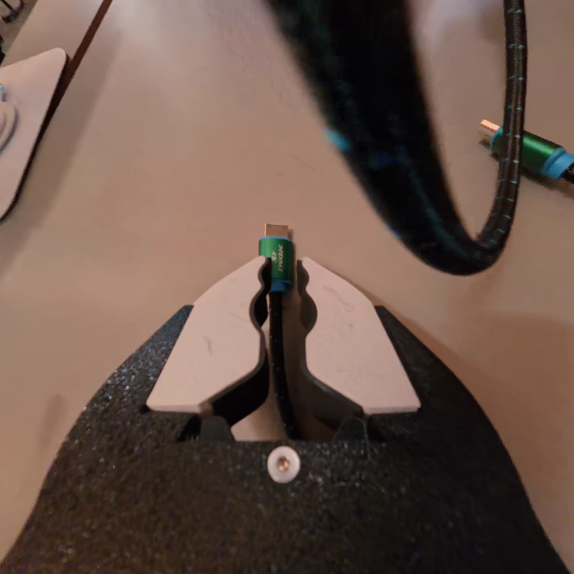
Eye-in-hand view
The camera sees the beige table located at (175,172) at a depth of 20 cm.
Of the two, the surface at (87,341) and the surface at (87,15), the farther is the surface at (87,15).
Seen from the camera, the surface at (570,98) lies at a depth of 13 cm.
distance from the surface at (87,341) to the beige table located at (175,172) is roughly 14 cm
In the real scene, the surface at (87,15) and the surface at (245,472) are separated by 50 cm, point to point.
